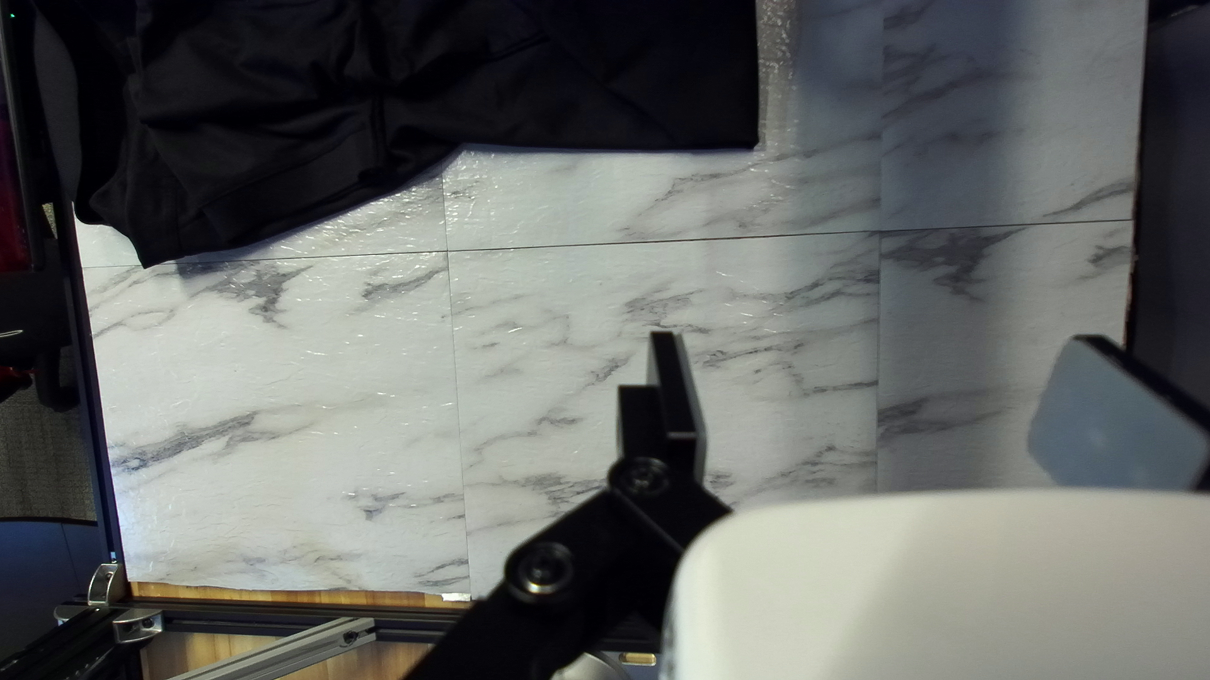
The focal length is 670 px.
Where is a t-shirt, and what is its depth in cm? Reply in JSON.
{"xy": [505, 82], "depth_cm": 46.1}
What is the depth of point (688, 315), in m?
0.476
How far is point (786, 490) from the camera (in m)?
0.484
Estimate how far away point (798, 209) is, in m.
0.457
